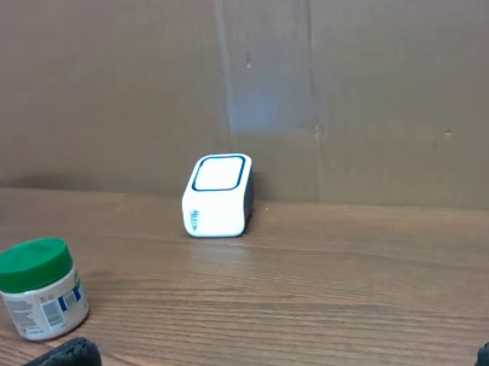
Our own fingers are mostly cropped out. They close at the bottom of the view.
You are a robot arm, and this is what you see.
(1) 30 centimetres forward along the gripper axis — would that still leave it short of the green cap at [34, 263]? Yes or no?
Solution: no
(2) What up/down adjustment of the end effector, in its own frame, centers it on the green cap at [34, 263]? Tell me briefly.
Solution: Go 12.3 centimetres down.
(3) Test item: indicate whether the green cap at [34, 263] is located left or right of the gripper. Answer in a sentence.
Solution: For alignment with the green cap at [34, 263], the direction of travel is left.
